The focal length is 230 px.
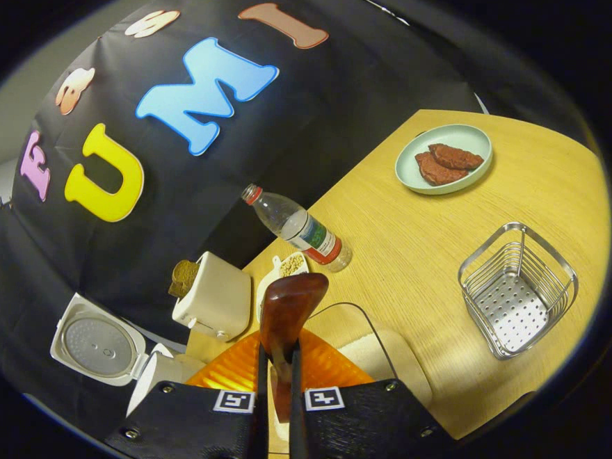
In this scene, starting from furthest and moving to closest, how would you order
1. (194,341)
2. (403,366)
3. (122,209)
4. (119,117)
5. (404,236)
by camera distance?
(194,341), (122,209), (119,117), (404,236), (403,366)

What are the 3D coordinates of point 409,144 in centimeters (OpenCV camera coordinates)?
(24.2, -21.9, 43.7)

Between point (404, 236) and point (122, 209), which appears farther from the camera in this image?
point (122, 209)

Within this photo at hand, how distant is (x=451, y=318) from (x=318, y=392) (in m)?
0.23

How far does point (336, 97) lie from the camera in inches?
20.33

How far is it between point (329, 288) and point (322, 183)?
14.69 inches

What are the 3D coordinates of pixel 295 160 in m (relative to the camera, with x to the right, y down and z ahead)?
(-0.024, -0.219, 0.597)

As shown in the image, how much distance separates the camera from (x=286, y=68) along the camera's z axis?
0.45 metres

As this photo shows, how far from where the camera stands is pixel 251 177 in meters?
0.60

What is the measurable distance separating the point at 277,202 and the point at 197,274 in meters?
0.29

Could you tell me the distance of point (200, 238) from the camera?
0.65 metres

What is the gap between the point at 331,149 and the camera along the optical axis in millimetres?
598

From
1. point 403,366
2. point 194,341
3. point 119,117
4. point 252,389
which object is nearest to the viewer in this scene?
point 252,389

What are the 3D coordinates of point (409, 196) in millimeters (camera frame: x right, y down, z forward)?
(204, -73, 400)

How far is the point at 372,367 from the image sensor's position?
21.8 cm

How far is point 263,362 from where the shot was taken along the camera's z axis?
0.09 metres

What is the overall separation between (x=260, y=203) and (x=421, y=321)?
29.1 cm

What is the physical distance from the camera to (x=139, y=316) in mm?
691

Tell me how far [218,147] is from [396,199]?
0.47 metres

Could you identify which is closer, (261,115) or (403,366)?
(403,366)

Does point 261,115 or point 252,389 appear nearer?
point 252,389

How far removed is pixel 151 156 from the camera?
1.639 ft

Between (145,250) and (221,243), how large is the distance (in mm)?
288
